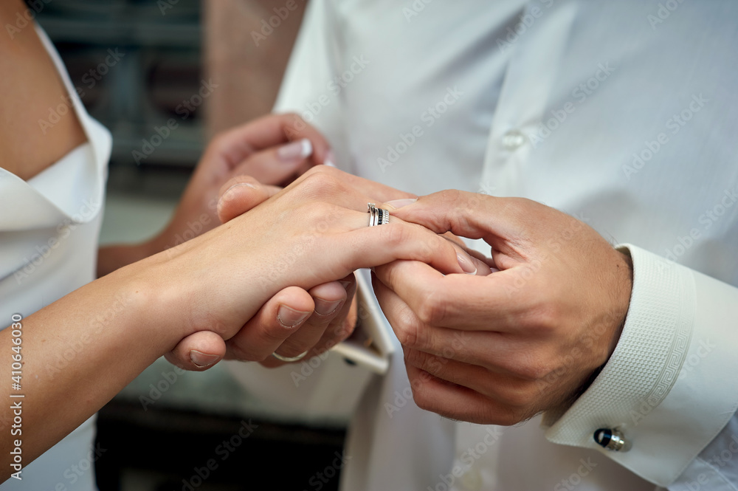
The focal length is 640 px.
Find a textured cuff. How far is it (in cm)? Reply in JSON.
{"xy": [637, 358], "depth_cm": 31.0}
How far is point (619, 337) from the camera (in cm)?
31.6
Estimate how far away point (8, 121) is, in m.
0.339
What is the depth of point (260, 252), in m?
0.330
